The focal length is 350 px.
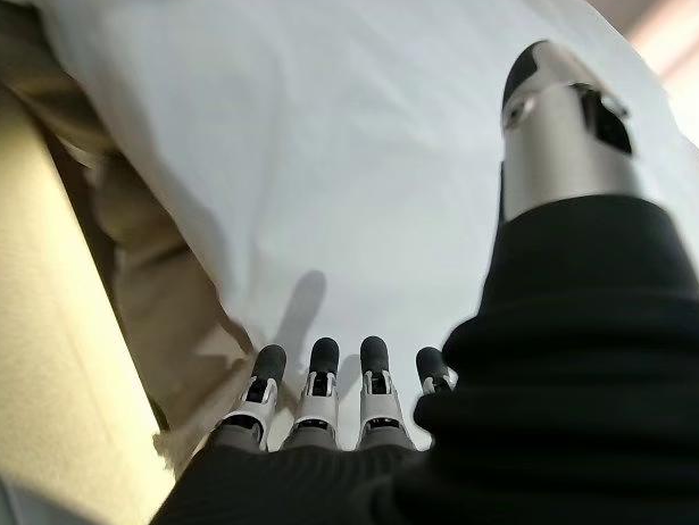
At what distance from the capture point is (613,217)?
0.05m

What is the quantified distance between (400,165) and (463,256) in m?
0.08

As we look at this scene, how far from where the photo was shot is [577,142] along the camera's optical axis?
6.2 centimetres

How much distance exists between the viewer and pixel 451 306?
0.789 ft

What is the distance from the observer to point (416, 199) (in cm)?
26.2

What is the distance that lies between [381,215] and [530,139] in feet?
0.60

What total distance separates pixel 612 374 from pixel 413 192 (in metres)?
0.23

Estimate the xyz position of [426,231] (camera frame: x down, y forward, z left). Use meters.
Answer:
(-0.023, 0.255, -0.056)

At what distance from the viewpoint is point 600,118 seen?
0.06 m

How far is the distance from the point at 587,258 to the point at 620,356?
0.046 ft

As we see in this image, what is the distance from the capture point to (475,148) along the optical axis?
0.963 ft

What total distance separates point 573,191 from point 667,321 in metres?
0.02

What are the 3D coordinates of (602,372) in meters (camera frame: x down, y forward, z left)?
(0.014, 0.047, -0.033)

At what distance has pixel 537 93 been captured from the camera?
0.232 ft

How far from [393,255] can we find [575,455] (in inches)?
7.84

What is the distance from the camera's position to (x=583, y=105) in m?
0.07

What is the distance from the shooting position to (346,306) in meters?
0.22

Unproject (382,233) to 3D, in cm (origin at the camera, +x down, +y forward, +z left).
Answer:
(-2.0, 24.5, -2.3)
